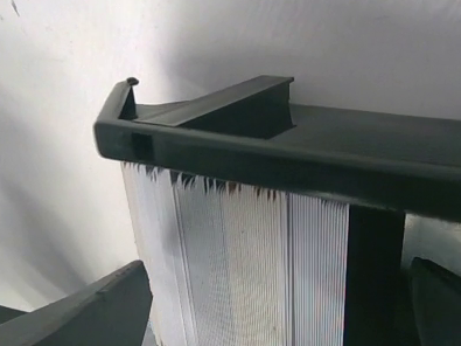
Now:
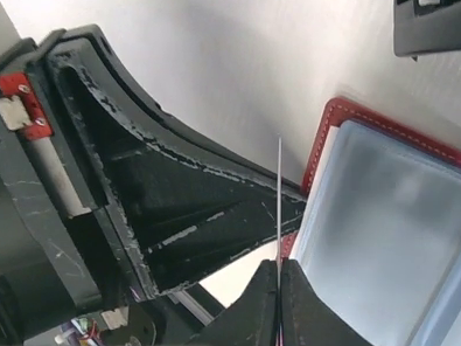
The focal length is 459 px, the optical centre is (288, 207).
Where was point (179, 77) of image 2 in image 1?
[19, 229]
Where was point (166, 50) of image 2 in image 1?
[5, 208]
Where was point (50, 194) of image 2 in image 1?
moved
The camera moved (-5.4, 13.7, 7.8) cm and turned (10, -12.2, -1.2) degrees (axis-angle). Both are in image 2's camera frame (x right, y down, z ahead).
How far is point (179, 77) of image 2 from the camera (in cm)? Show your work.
Same point in image 1: (19, 229)
Lens distortion: small
Without the rotation = (19, 229) rotated by (-10, 12.2, 1.2) degrees = (132, 301)
Parallax in y = 301 - 77 = 224 px
Pixels from centre = 301 - 207 = 94 px
Depth = (focal length × move down - pixels from centre × move ahead) / parallax = (459 × 13.7 - 94 × 7.8) / 224 = (6288.3 - 733.2) / 224 = 5555.1 / 224 = 24.8 cm
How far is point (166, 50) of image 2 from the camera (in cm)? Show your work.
Same point in image 1: (5, 208)
Lens distortion: small
Without the rotation = (5, 208) rotated by (-10, 12.2, 1.2) degrees = (122, 281)
Parallax in y = 281 - 50 = 231 px
Pixels from centre = 281 - 207 = 74 px
Depth = (focal length × move down - pixels from centre × move ahead) / parallax = (459 × 13.7 - 74 × 7.8) / 231 = (6288.3 - 577.2) / 231 = 5711.1 / 231 = 24.7 cm
